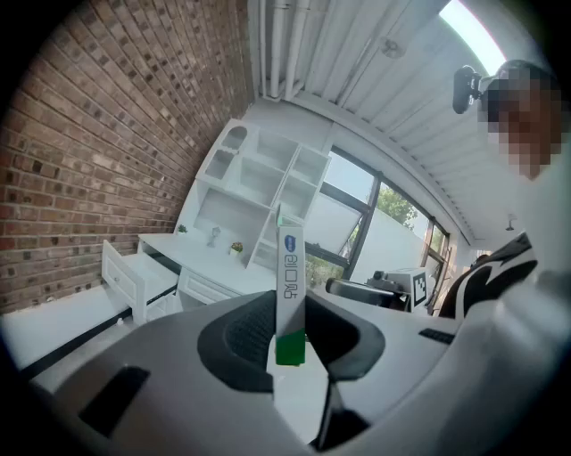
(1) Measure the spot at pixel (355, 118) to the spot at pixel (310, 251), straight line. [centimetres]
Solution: Around 192.8 centimetres, point to point.
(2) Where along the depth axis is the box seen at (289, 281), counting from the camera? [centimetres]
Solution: About 9.6 centimetres from the camera.
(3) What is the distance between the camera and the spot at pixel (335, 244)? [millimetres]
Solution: It's roughly 1852 millimetres from the lens.
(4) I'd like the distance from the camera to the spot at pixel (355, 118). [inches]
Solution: The spot at pixel (355, 118) sits about 55.6 inches away.
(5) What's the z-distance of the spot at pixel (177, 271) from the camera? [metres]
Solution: Looks like 0.627 metres.
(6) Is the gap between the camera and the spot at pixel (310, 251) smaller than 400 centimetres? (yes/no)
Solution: Yes
